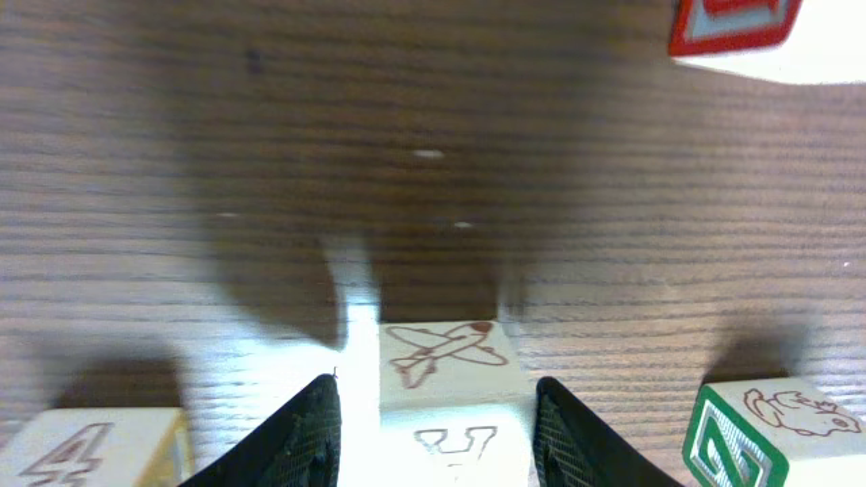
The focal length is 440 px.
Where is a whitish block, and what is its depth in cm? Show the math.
Position in the image: (458, 397)
Edge pixels: (380, 403), (533, 403)
Size in the image = 533 - 380 = 153 px
Real size ≈ 2.9 cm
Distance = focal length * real size / size in the image = 440 * 2.9 / 153 = 8.3 cm
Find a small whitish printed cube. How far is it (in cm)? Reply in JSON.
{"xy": [771, 437], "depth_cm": 10.5}
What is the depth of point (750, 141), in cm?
10.2
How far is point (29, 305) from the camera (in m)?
0.09
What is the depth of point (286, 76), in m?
0.09
